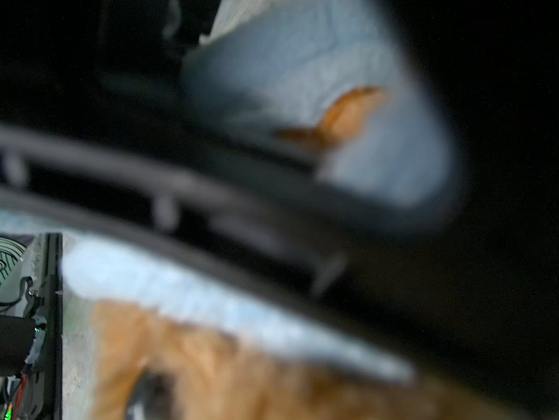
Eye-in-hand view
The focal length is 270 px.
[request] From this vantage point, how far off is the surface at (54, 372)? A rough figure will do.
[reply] 30cm
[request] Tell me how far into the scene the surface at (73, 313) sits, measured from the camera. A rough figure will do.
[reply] 33cm
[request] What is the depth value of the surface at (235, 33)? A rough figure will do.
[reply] 6cm
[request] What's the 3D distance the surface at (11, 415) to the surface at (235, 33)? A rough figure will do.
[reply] 45cm
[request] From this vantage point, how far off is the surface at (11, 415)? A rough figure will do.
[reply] 29cm
